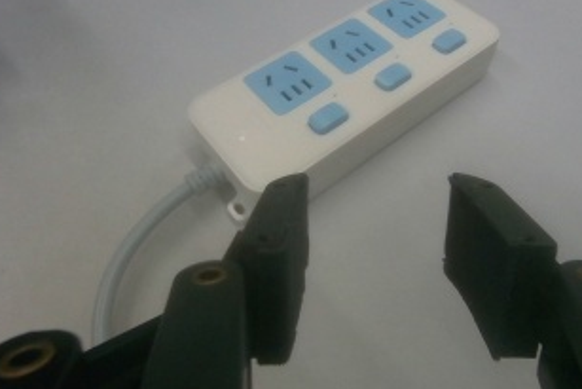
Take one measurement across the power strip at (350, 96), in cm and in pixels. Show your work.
Physical size ≈ 7.3 cm
Edge pixels: (316, 34), (379, 149)
Apparent size = √((379 − 316)² + (149 − 34)²) = 131 px
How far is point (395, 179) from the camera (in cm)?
21.2
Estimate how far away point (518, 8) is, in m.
0.285
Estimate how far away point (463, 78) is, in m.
0.230
